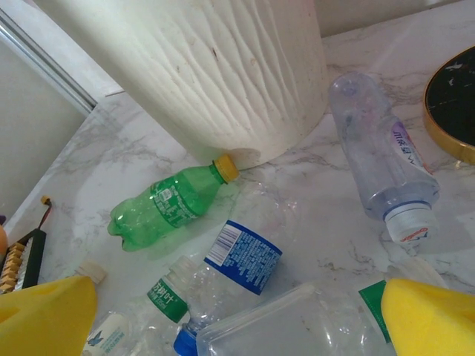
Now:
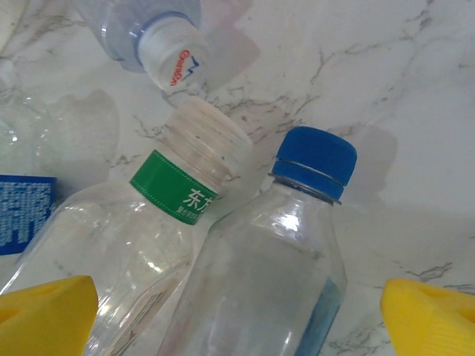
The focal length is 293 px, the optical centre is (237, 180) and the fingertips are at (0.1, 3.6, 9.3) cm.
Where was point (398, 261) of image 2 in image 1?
out of view
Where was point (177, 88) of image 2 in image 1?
[401, 243]
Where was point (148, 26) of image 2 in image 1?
[404, 204]
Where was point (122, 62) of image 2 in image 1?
[367, 210]
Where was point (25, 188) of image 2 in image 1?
[272, 254]
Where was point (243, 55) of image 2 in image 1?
[458, 241]
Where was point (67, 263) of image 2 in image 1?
[307, 321]
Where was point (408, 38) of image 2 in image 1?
out of view
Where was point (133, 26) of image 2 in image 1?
[392, 199]
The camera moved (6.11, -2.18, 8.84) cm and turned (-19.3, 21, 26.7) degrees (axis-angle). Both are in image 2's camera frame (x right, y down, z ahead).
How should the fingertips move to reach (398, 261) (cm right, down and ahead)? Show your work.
In image 1: out of view, so can't triangulate
Depth: about 13.0 cm
Right of the camera: about 7.3 cm
Down from the camera: about 3.6 cm
From the fingertips = (right, down, depth) - fingertips = (7.3, 3.6, 13.0) - (0.1, 3.6, 9.3) = (7.2, 0.0, 3.7) cm
Between the fingers? no
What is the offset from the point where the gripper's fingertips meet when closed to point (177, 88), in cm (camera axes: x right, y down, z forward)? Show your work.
In image 1: (401, 243)
Lens distortion: small
Without the rotation = (401, 243) rotated by (19.3, -21, -26.7) degrees = (271, 95)
Shift in x = 271 - 177 = 94 px
Pixels from centre = 271 - 237 = 34 px
Depth = (focal length * move right - pixels from centre * move ahead) / shift = (293 * 6.11 - 34 * 8.84) / 94 = (1790.23 - 300.56) / 94 = 1489.67 / 94 = 15.8 cm
Right of the camera = (x - centre x) * depth / focal length = (177 - 237) * 15.8 / 293 = -3.2 cm
Down from the camera = (y - centre y) * depth / focal length = (88 - 180) * 15.8 / 293 = -5.0 cm
From the fingertips = (right, down, depth) - fingertips = (-3.2, -5.0, 15.8) - (0.1, 3.6, 9.3) = (-3.3, -8.6, 6.5) cm
Between the fingers? no
